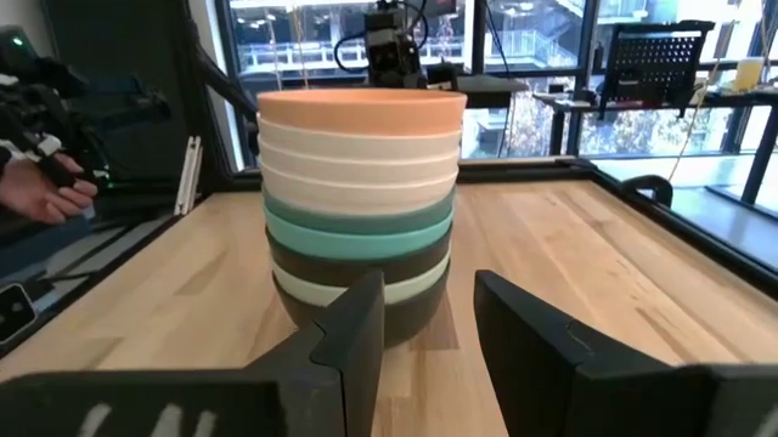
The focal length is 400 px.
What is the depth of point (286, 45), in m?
3.542
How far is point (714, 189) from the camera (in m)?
3.136
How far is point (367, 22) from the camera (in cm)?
56.7
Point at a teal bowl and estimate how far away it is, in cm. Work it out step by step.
Pixel: (328, 244)
Edge pixels: (271, 233), (441, 235)
Size in the image = sqrt((441 - 271)^2 + (235 - 233)^2) = 170 px
Actual size ≈ 11.9 cm
Distance = focal length * actual size / size in the image = 400 * 11.9 / 170 = 28.0 cm
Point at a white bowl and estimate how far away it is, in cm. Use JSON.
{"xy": [336, 146], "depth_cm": 23.1}
